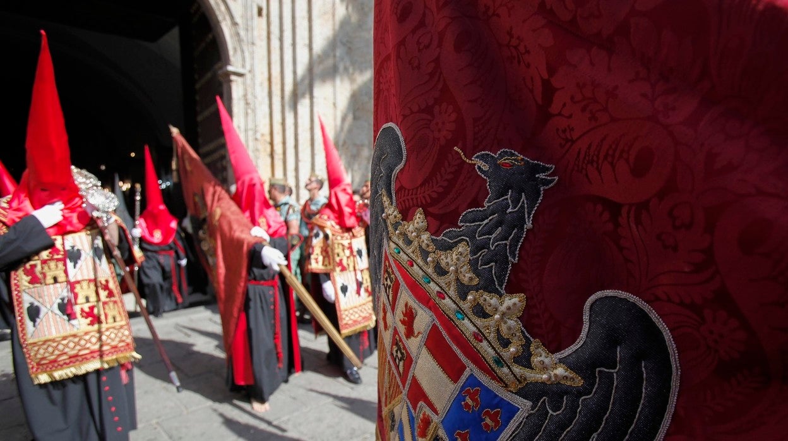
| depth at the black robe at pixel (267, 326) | 3.74 meters |
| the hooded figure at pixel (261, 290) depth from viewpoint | 3.72 meters |
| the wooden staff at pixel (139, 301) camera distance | 3.20 meters |
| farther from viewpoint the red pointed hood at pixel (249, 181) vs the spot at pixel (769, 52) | the red pointed hood at pixel (249, 181) |
